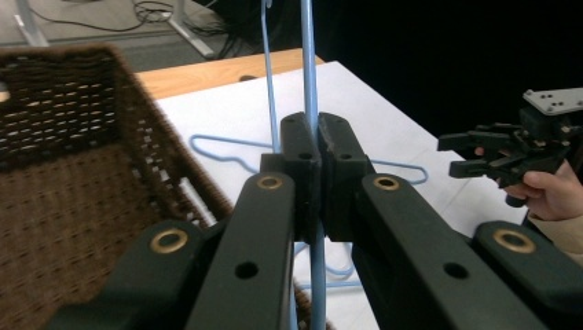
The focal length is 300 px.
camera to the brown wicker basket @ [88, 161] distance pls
13.0 inches
